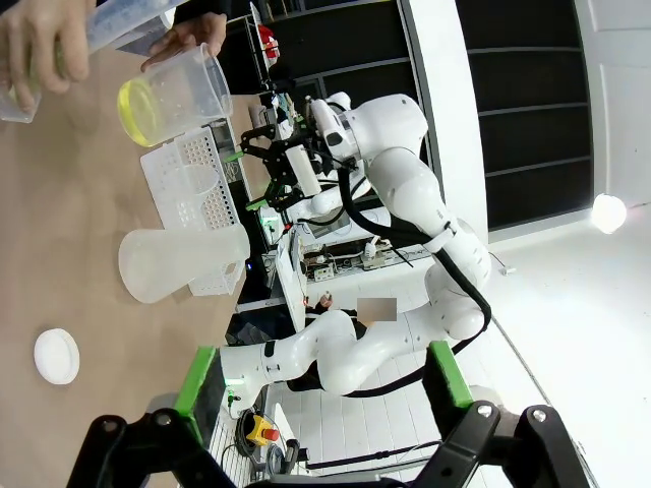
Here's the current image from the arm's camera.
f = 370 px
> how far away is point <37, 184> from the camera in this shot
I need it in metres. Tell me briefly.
Maybe 0.29 m.
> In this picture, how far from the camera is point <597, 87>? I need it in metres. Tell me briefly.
Around 4.01 m.
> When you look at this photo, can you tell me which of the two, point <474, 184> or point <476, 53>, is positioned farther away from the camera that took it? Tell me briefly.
The farther one is point <474, 184>.
